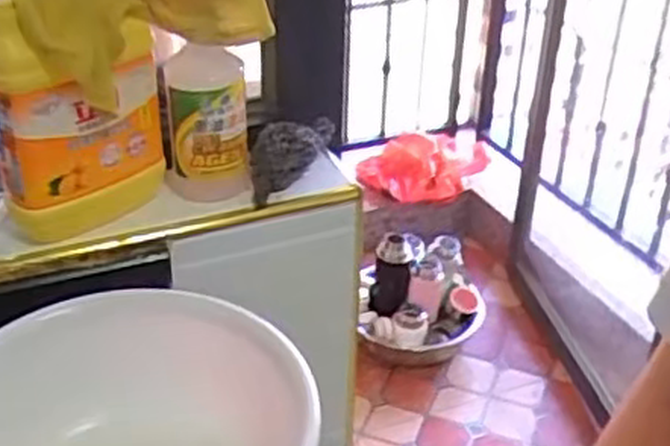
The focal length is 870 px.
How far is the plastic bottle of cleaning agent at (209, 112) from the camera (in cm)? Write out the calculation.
Edge pixels: (199, 44), (211, 201)
True size ≈ 14.7 cm
Size in the image = √((211 − 199)² + (201 − 44)²) = 157 px
Distance = focal length × true size / size in the image = 870 × 14.7 / 157 = 81.5 cm
